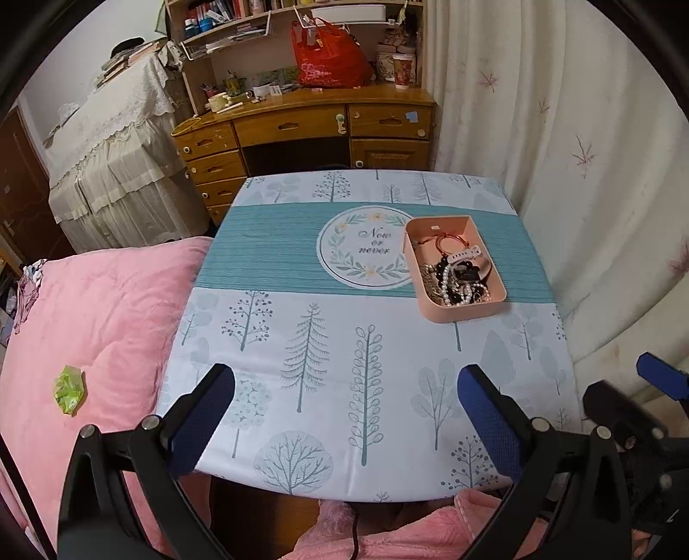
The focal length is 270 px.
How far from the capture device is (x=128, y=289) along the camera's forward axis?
627 millimetres

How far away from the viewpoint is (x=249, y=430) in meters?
0.302

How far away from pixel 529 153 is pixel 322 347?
596 millimetres

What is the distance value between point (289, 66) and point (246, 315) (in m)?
1.457

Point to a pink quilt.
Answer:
(86, 323)

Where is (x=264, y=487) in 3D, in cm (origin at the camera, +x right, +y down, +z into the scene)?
(-9.9, 24.7, 25.7)

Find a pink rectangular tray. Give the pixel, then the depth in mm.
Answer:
(467,314), 350 mm

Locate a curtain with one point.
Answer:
(581, 172)

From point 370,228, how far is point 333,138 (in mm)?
750

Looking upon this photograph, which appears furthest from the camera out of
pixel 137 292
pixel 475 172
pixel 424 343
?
pixel 475 172

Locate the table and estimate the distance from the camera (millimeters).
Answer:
[302,345], 367 millimeters

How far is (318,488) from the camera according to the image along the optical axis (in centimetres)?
25.6

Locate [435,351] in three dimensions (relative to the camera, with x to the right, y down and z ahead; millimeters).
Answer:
(127, 82, 344)

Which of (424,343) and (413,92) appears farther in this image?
(413,92)

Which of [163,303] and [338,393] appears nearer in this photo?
[338,393]

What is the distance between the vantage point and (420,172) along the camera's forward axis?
1.922ft

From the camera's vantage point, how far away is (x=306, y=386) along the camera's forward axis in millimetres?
333

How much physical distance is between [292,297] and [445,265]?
0.245 m

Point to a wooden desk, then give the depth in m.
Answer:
[310,129], 0.938 m

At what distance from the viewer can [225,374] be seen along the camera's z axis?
10.1cm

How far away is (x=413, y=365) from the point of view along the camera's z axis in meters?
0.337

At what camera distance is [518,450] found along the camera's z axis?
57 mm
